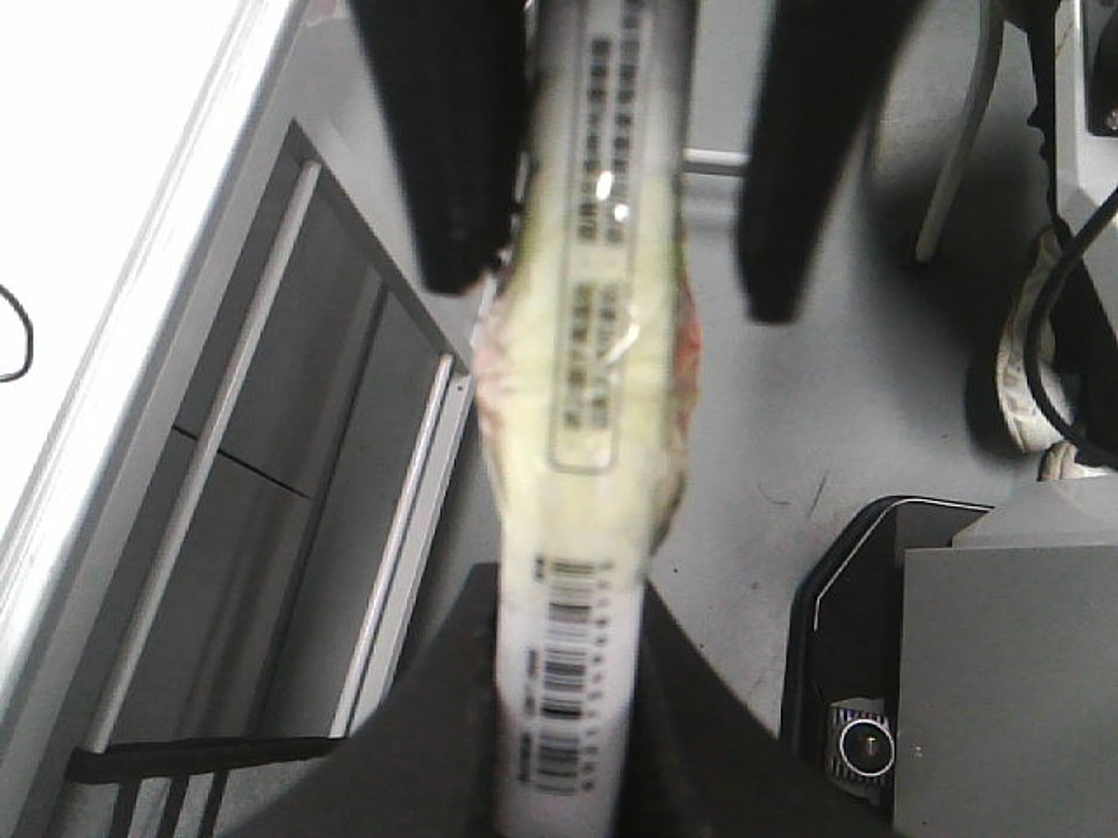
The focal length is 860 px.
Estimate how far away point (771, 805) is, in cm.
6.5
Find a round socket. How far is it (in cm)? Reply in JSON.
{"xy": [867, 742], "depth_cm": 75.9}
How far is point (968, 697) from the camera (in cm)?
64.9
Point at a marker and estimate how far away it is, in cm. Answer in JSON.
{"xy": [584, 348], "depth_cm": 7.1}
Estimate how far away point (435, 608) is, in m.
1.058
